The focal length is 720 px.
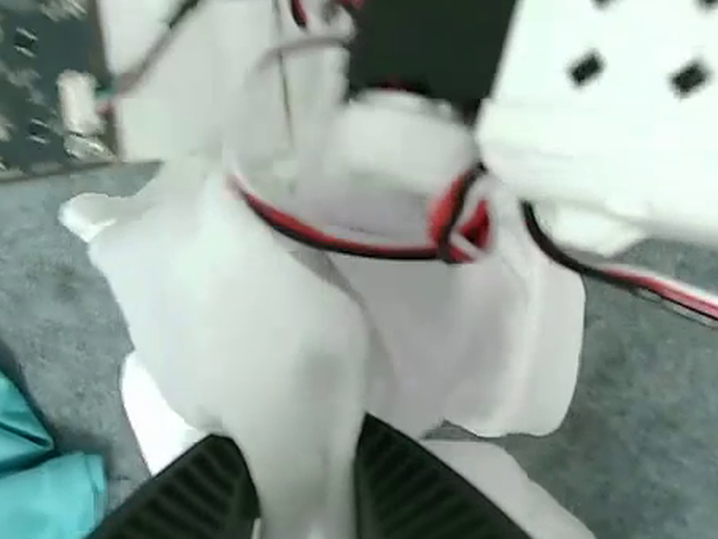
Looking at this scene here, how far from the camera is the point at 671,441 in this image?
0.25m

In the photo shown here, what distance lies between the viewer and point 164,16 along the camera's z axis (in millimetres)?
230

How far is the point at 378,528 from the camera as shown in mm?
103

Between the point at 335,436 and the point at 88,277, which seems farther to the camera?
the point at 88,277

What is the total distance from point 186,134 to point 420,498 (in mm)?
166

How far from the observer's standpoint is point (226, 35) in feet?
0.77

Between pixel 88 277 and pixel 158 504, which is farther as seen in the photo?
pixel 88 277

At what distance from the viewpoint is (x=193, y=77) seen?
235mm

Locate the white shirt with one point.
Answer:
(239, 320)

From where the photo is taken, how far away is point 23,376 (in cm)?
27.3

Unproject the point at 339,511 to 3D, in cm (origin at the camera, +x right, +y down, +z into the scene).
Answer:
(-0.4, 4.4, 13.0)

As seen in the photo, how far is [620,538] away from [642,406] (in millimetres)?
52

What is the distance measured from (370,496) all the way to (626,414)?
0.16 m

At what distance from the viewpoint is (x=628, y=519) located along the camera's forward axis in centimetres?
25.9

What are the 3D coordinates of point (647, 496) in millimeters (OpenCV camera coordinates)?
(101, 80, 256)

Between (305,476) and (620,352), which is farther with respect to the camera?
(620,352)

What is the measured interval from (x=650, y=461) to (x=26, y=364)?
0.757ft

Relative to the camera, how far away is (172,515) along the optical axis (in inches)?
3.91
